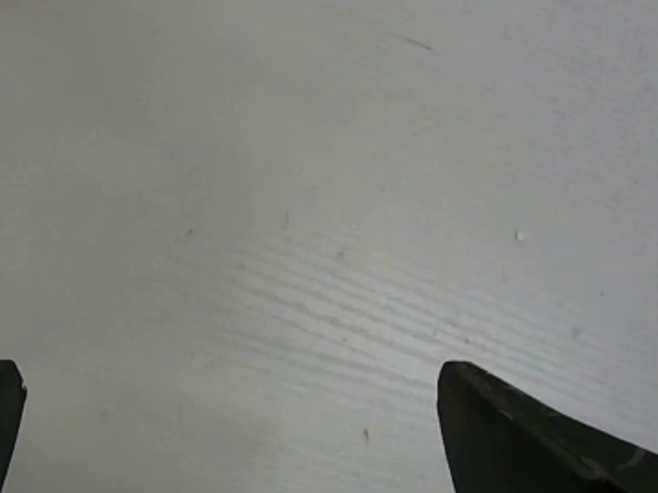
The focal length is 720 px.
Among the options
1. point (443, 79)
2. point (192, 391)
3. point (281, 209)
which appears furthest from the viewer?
point (443, 79)

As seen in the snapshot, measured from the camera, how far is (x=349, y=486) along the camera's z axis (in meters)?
0.242

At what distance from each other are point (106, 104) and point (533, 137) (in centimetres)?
16.1

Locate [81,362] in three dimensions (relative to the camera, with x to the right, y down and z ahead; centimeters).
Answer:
(-8.2, 3.8, 22.9)

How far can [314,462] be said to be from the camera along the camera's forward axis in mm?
241

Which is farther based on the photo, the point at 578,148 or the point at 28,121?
the point at 578,148

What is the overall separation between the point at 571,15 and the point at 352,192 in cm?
12.0

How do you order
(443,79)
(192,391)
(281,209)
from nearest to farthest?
(192,391) < (281,209) < (443,79)

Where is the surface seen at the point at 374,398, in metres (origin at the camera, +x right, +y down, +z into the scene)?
(0.016, 0.054, 0.250)

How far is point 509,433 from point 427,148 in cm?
17.6

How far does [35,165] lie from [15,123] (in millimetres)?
16

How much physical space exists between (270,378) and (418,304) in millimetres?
60

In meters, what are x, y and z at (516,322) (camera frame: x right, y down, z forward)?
(0.069, 0.028, 0.269)

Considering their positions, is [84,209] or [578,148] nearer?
[84,209]

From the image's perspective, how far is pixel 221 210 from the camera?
250mm

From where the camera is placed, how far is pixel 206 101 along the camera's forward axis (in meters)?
0.257

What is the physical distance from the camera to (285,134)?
0.262 meters

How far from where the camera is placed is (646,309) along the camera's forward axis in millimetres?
283

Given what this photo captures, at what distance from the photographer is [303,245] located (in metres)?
0.255

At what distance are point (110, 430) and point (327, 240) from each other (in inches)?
3.92

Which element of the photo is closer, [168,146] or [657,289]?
[168,146]

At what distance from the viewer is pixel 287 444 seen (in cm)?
24.0

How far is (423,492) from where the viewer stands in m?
0.248
